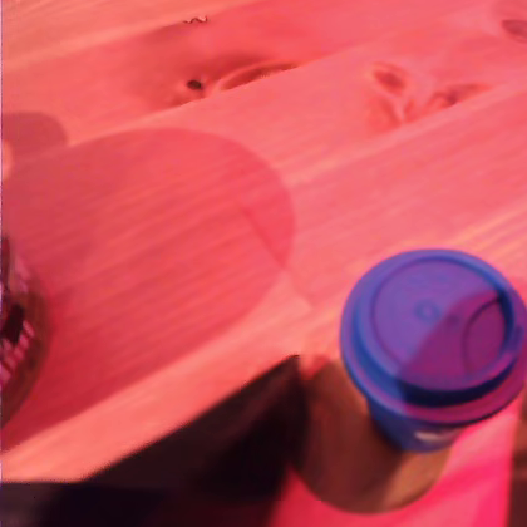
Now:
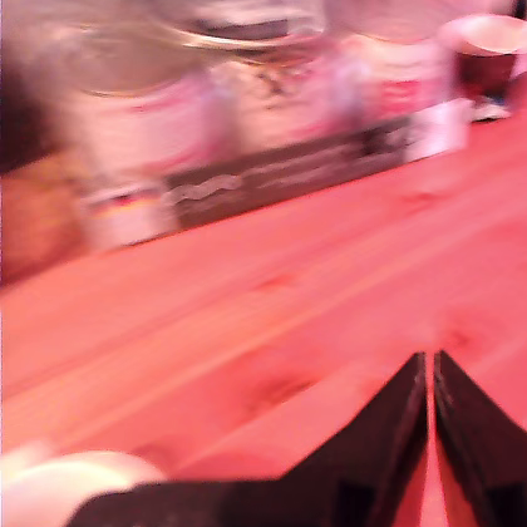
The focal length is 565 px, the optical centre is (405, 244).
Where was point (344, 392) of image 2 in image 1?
[346, 80]
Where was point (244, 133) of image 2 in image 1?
out of view
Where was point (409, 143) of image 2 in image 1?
out of view
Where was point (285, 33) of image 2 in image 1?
out of view
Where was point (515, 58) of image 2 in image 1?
out of view
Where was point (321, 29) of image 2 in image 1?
out of view
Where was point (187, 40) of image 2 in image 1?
out of view
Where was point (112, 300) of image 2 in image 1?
out of view
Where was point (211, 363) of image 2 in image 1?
[129, 31]
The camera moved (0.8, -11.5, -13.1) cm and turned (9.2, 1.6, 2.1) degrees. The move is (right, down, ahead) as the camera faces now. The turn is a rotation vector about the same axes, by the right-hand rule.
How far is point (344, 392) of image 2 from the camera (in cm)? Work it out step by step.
In image 1: (346, 80)
Lens distortion: small
With the camera's turn undone = (346, 80) rotated by (-9.2, -1.6, -2.1) degrees = (328, 177)
Shift in y = 177 - 392 = -215 px
Pixels from centre = 177 - 244 = -67 px
Depth = (focal length * move down - pixels from centre * move ahead) / shift = (565 * (-11.5) - (-67) * (-13.1)) / (-215) = (-6497.5 - 877.7) / (-215) = -7375.2 / (-215) = 34.3 cm
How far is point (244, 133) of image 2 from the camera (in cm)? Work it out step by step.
In image 1: out of view, so can't triangulate
Estimated depth: about 42.6 cm
